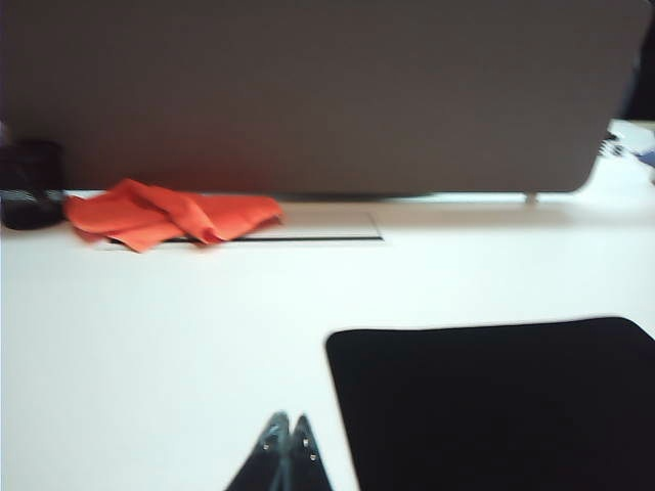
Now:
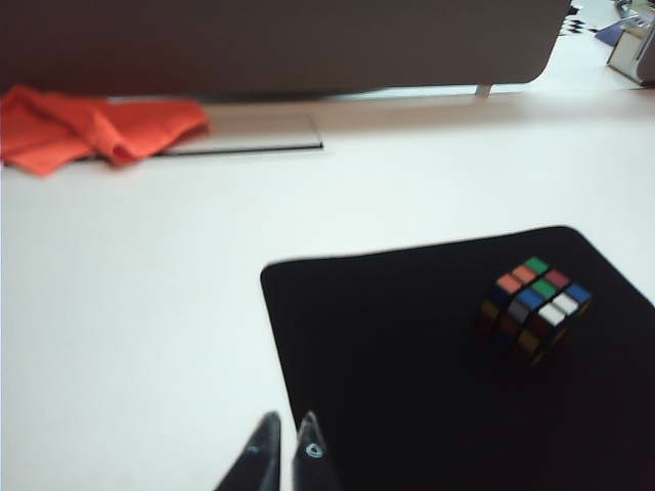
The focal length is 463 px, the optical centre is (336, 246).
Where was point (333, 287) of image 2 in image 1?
[394, 356]
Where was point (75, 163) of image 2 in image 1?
[168, 242]
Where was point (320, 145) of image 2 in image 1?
[379, 237]
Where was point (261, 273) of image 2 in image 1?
[326, 339]
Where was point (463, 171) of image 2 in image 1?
[515, 264]
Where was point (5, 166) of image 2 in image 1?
[111, 242]
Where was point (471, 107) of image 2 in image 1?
[520, 213]
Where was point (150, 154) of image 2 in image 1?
[232, 238]
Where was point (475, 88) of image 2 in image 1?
[523, 196]
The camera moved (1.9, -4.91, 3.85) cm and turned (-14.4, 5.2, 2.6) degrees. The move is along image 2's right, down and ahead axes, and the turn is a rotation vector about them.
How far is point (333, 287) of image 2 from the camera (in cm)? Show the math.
In image 1: (394, 356)
Lens distortion: small
Corrected for the turn = (394, 356) rotated by (14.4, -5.2, -2.6) degrees = (353, 236)
Shift in y = 236 − 287 = -51 px
Pixels from centre = 236 − 246 = -10 px
Depth = (focal length × move down − pixels from centre × move ahead) / shift = (463 × (-4.91) − (-10) × 3.85) / (-51) = (-2273.33 − (-38.5)) / (-51) = -2234.83 / (-51) = 43.8 cm
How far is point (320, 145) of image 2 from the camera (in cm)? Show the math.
In image 1: (379, 237)
Lens distortion: small
Corrected for the turn = (379, 237) rotated by (14.4, -5.2, -2.6) degrees = (334, 117)
Shift in y = 117 − 145 = -28 px
Pixels from centre = 117 − 246 = -129 px
Depth = (focal length × move down − pixels from centre × move ahead) / shift = (463 × (-4.91) − (-129) × 3.85) / (-28) = (-2273.33 − (-496.65)) / (-28) = -1776.68 / (-28) = 63.5 cm
